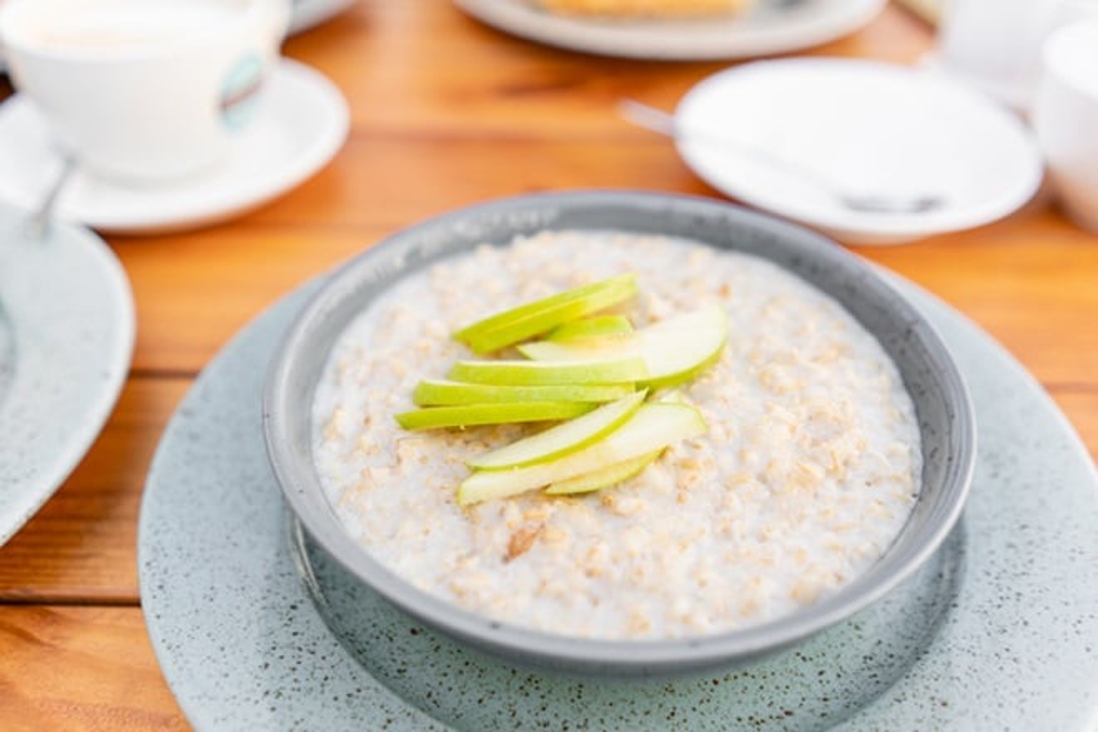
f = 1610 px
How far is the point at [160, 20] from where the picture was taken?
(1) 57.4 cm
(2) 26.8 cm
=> 1
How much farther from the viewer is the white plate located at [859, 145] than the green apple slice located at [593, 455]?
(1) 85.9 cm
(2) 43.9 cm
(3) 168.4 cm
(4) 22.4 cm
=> 4
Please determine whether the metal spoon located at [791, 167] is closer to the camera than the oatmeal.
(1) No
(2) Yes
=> 1
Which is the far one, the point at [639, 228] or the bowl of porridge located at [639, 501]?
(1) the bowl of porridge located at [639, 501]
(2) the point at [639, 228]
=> 2
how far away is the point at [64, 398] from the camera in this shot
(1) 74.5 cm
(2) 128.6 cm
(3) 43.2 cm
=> 3
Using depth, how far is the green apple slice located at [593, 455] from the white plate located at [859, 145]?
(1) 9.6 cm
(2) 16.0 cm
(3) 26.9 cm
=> 3
